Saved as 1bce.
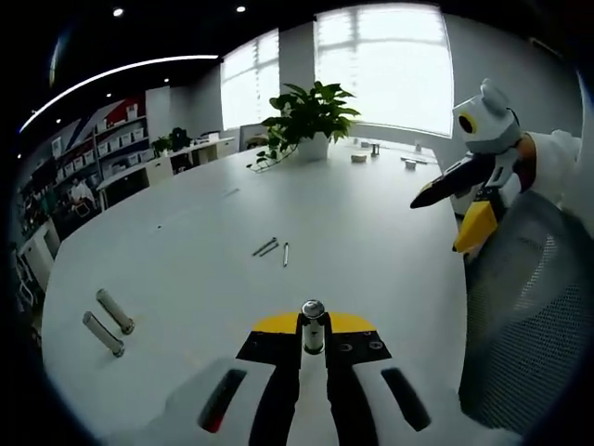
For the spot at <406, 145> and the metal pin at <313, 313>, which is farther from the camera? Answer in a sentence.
Comparing the metal pin at <313, 313> and the spot at <406, 145>, the more distant object is the spot at <406, 145>.
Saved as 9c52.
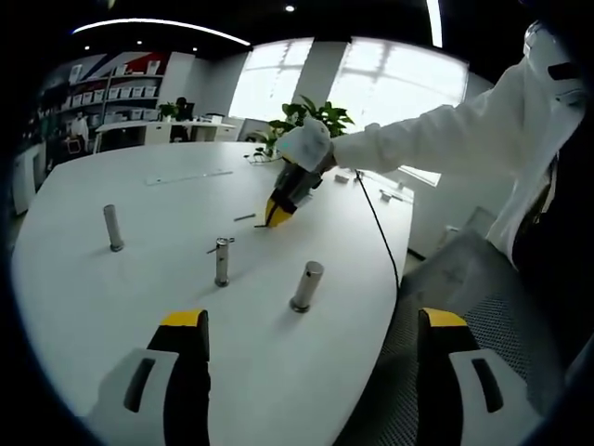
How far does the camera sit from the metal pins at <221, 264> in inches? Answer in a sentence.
The estimated depth of the metal pins at <221, 264> from the camera is 8 inches.
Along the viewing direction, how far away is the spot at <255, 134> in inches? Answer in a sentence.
In camera coordinates, the spot at <255, 134> has a depth of 72 inches.
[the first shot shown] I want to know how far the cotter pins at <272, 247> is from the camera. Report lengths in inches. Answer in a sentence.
Looking through the camera, the cotter pins at <272, 247> are about 12 inches away.
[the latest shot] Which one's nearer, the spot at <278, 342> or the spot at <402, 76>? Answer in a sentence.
Of the spot at <402, 76> and the spot at <278, 342>, the one nearer the lens is the spot at <278, 342>.
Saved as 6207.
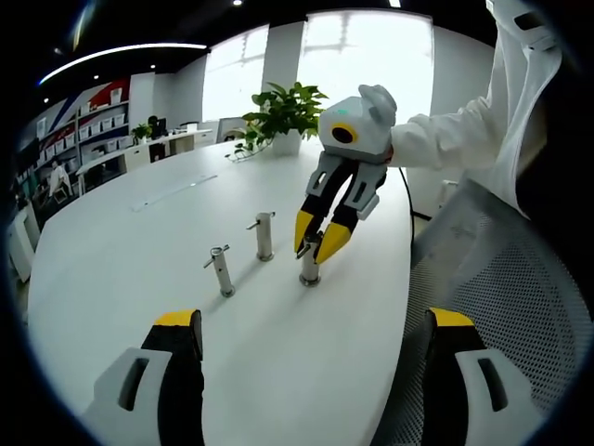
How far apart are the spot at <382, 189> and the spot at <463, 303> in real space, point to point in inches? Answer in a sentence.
The distance from the spot at <382, 189> to the spot at <463, 303> is 19 inches.
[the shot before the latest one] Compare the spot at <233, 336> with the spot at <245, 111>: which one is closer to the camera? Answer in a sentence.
Between the spot at <233, 336> and the spot at <245, 111>, the one closer to the camera is the spot at <233, 336>.
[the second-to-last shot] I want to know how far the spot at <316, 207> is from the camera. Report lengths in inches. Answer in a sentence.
The image puts the spot at <316, 207> at a depth of 21 inches.
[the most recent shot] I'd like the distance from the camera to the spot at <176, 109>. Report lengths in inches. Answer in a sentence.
From where the picture was taken, the spot at <176, 109> is about 138 inches away.
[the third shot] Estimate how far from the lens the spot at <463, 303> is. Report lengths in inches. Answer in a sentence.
The spot at <463, 303> is at a depth of 7 inches.
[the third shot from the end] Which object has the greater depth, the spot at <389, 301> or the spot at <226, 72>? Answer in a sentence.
Checking the spot at <389, 301> against the spot at <226, 72>, the farther from the camera turns out to be the spot at <226, 72>.
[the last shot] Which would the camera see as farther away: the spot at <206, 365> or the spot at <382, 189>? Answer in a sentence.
Between the spot at <382, 189> and the spot at <206, 365>, the one that lies farther from the camera is the spot at <382, 189>.
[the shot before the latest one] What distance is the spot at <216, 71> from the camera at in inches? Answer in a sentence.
In camera coordinates, the spot at <216, 71> has a depth of 136 inches.
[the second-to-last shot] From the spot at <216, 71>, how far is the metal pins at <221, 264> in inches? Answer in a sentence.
The estimated distance from the metal pins at <221, 264> to the spot at <216, 71> is 225 inches.
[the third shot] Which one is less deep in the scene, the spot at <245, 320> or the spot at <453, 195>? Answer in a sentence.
Of the spot at <245, 320> and the spot at <453, 195>, the one in front from the camera's view is the spot at <245, 320>.
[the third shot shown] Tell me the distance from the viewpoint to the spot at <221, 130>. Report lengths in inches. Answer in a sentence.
The spot at <221, 130> has a depth from the camera of 69 inches.
